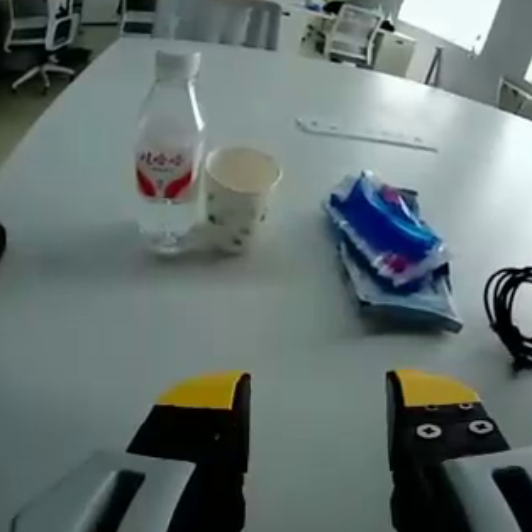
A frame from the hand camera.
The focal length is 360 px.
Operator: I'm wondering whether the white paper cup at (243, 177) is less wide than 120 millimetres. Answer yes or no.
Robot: yes
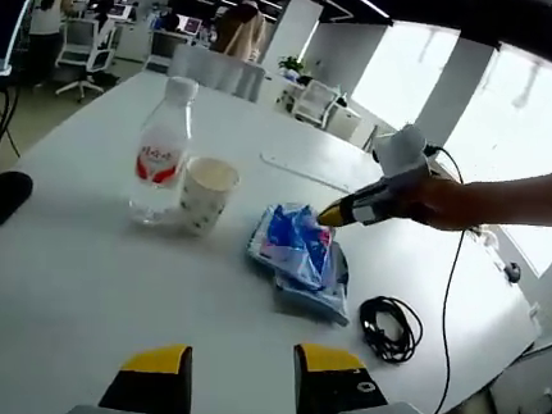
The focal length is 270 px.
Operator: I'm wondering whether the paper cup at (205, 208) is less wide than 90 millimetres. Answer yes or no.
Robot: yes
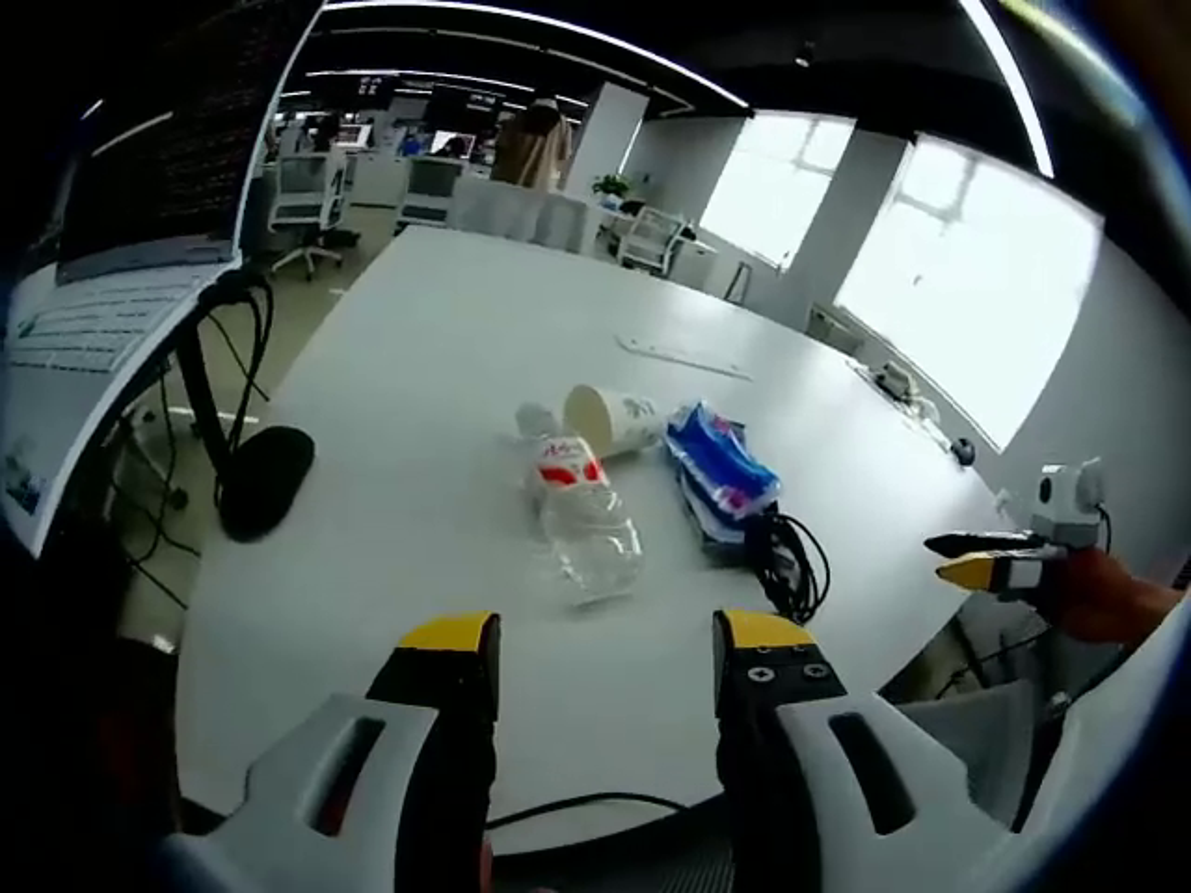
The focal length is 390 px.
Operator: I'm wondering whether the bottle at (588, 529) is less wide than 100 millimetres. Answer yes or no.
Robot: yes
